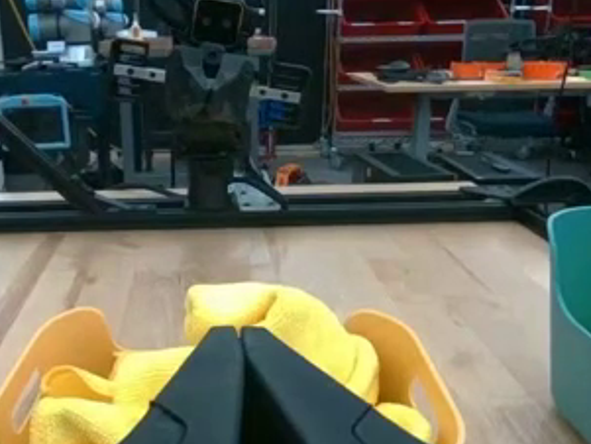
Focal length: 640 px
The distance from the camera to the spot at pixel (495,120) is 3.89 m.
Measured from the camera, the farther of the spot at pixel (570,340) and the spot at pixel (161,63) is the spot at pixel (161,63).
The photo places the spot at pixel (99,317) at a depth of 0.36 m.
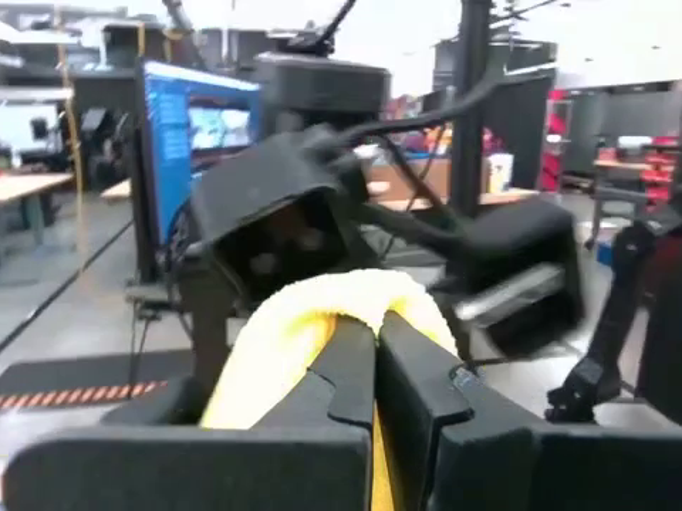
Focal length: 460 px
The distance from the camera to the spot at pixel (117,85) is 4.63 m.
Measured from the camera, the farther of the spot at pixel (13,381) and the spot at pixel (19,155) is the spot at pixel (19,155).
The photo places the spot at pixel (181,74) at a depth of 1.04 m.
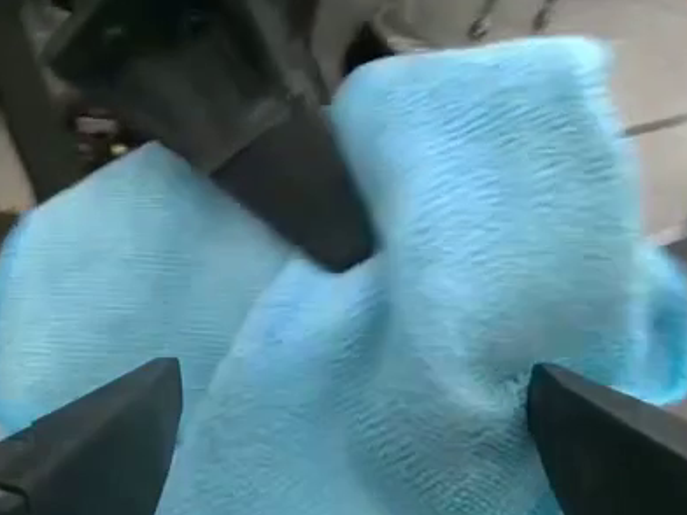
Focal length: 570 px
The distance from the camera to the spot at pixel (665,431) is 0.08 m.
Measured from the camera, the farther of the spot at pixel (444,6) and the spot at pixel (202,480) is the spot at pixel (444,6).
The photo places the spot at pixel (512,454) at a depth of 0.11 m.
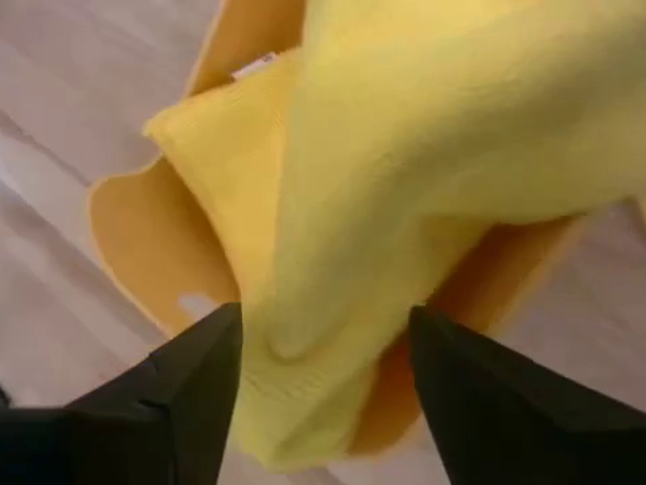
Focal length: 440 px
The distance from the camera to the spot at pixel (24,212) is 0.30 m.
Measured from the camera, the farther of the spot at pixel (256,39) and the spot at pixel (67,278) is the spot at pixel (67,278).
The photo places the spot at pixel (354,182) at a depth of 0.10 m.
